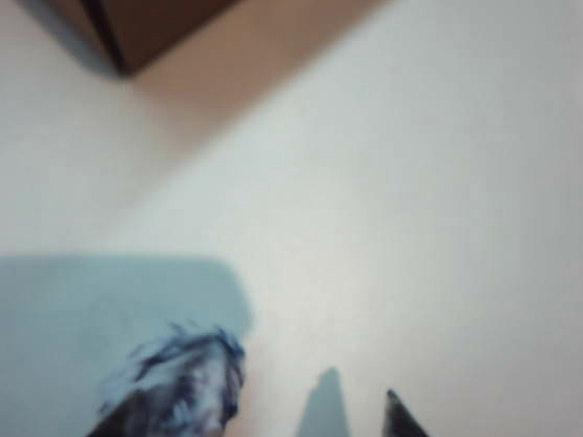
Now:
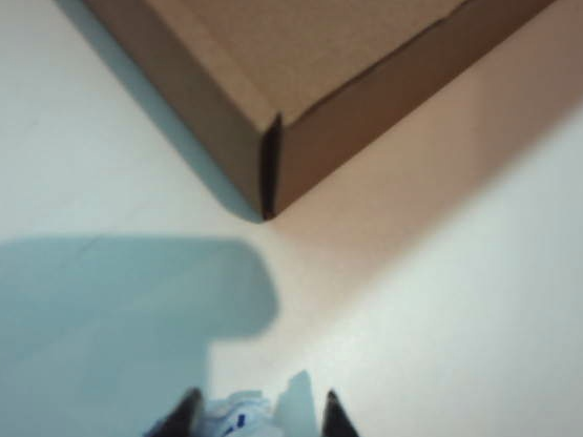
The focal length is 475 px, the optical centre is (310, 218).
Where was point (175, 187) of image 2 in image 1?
[41, 53]
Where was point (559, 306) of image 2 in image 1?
[394, 140]
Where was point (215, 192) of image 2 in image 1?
[79, 56]
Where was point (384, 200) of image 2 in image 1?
[238, 59]
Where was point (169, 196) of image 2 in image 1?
[36, 61]
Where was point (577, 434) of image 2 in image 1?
[412, 241]
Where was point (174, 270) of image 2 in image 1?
[44, 123]
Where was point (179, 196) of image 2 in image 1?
[45, 61]
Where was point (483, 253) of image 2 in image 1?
[328, 100]
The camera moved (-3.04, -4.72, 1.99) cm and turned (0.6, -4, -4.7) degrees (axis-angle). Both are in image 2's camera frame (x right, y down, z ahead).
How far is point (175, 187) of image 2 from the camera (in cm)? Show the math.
Same point in image 1: (41, 53)
Lens distortion: small
Corrected for the turn = (41, 53) rotated by (-0.6, 4, 4.7) degrees = (97, 45)
Shift in y = 45 - 187 = -142 px
Pixels from centre = 45 - 218 = -173 px
Depth = (focal length · move down - pixels from centre · move ahead) / shift = (475 · (-4.72) - (-173) · 1.99) / (-142) = (-2242 - (-344.27)) / (-142) = -1897.73 / (-142) = 13.4 cm
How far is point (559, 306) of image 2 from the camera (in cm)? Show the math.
Same point in image 1: (394, 140)
Lens distortion: small
Corrected for the turn = (394, 140) rotated by (-0.6, 4, 4.7) degrees = (435, 153)
Shift in y = 153 - 306 = -153 px
Pixels from centre = 153 - 218 = -65 px
Depth = (focal length · move down - pixels from centre · move ahead) / shift = (475 · (-4.72) - (-65) · 1.99) / (-153) = (-2242 - (-129.35)) / (-153) = -2112.65 / (-153) = 13.8 cm
